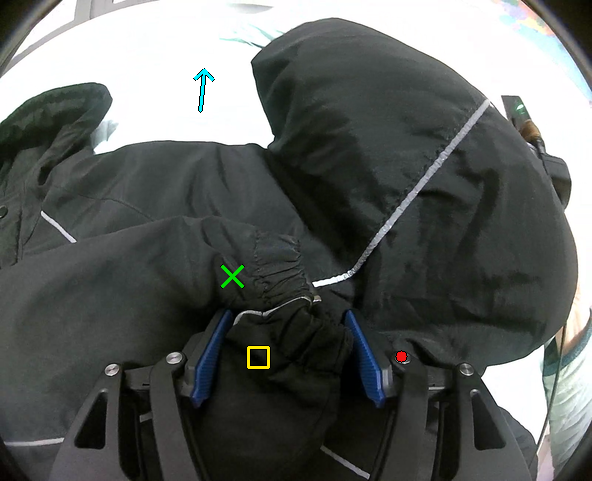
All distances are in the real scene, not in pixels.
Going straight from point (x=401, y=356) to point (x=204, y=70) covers 0.531 m.
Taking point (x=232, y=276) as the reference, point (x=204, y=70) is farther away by 0.221 m.
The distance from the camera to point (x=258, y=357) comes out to 0.089 m.
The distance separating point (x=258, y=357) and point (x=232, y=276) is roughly 0.041 m.
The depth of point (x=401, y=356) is 0.074 m.
